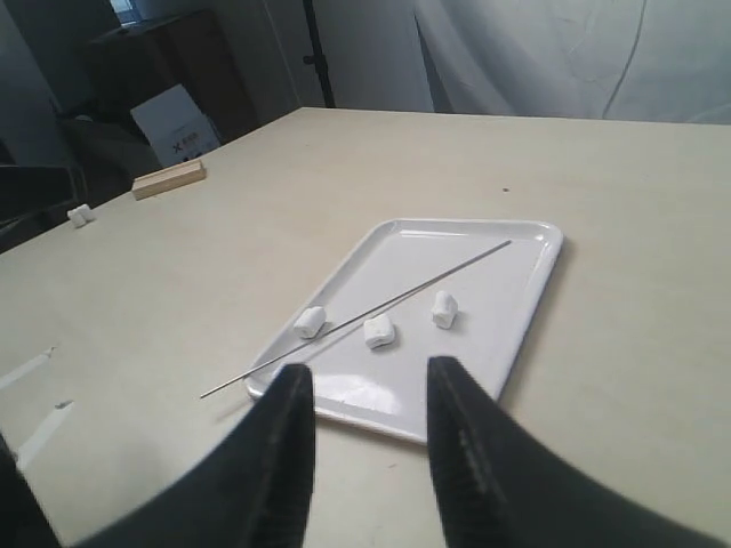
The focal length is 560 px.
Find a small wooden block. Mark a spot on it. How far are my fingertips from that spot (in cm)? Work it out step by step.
Where the fingertips would meet: at (371, 407), depth ~ 12.0 cm
Small wooden block: at (191, 171), depth ~ 88.5 cm
Ahead = object depth - fingertip depth = 88.5 - 12.0 = 76.5 cm
Right of the fingertips ~ -27.2 cm
Down from the fingertips ~ -15.6 cm
Distance = sqrt(ahead**2 + right**2 + down**2) = sqrt(76.5**2 + (-27.2)**2 + (-15.6)**2) = 82.7 cm
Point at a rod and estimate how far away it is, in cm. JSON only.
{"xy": [412, 291], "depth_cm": 48.6}
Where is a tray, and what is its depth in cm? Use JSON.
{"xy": [367, 388], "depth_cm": 40.0}
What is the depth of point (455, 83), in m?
1.193
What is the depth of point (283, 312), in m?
0.512
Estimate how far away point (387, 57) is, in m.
1.409
